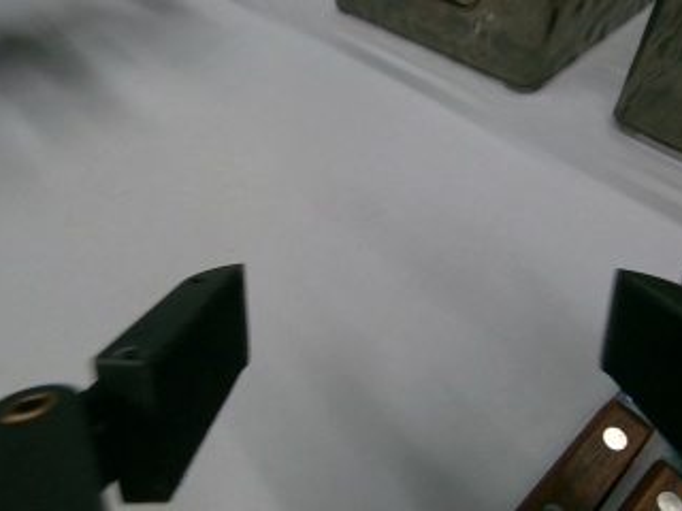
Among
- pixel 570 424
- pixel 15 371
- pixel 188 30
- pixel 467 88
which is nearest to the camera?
pixel 570 424

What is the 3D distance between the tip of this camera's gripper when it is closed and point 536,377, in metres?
0.058

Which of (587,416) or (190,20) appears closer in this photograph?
(587,416)

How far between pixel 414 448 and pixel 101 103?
250mm

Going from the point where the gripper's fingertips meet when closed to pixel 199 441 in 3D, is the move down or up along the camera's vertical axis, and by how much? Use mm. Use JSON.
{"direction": "down", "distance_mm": 22}

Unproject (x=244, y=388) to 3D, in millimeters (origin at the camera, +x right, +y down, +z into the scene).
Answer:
(-31, 43, 154)

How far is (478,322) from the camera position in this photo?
15.2cm

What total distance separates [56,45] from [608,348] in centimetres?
36.7

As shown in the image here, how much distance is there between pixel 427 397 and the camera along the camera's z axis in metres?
0.141

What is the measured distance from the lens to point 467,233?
17.4 centimetres

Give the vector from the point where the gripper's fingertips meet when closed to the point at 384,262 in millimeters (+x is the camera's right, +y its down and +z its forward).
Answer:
(-2, -6, 62)

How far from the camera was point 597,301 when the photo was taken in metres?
0.149

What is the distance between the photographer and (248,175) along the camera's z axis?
0.214m

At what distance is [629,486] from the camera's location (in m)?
0.116

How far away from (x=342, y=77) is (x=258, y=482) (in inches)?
7.74

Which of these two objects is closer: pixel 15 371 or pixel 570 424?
pixel 570 424

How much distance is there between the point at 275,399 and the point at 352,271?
0.053 meters

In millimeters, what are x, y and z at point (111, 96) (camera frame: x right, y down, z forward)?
(-129, -90, 271)

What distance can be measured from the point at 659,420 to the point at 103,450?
0.091 metres

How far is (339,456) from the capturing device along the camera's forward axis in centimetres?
13.5

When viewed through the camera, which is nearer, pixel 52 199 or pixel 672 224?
pixel 672 224

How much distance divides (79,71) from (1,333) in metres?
0.182

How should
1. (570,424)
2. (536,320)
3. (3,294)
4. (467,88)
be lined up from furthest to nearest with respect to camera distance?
(467,88) → (3,294) → (536,320) → (570,424)

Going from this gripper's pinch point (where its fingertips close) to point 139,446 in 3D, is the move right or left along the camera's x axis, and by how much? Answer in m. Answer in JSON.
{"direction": "left", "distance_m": 0.046}

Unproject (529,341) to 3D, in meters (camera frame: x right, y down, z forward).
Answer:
(0.061, 0.028, 0.145)

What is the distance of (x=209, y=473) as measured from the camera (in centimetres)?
14.0

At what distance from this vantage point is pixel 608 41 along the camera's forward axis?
229 millimetres
